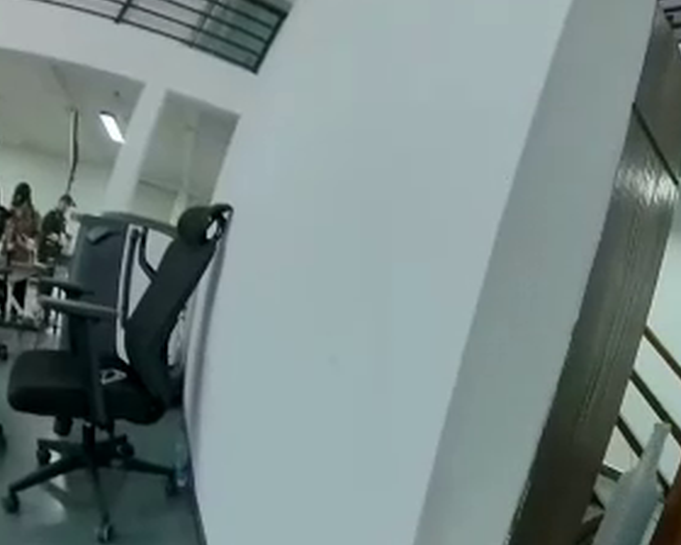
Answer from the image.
Query: Need depth of pixel (601, 54) from the camera. [inches] Roughly is fine. Tell me briefly.
Result: It's 9 inches away.
Query: Kindly provide the distance between pixel (188, 200) and pixel (621, 40). [inches] Roughly is fine. Tell me briefly.
Result: Roughly 390 inches in a straight line.
Query: Estimate the distance that separates pixel (648, 351) and pixel (439, 341). [inches] Roughly is fine. Tell me briefly.
Result: Around 114 inches, point to point.
Query: Measure pixel (636, 229) to pixel (601, 54), straight line. [inches] Roughly is fine. Tell me briefly.
Result: I'd say 6 inches.
Query: So how far away from us is pixel (636, 229) in this picture? [inches] Roughly is fine. Tell me briefly.
Result: Estimated at 10 inches.
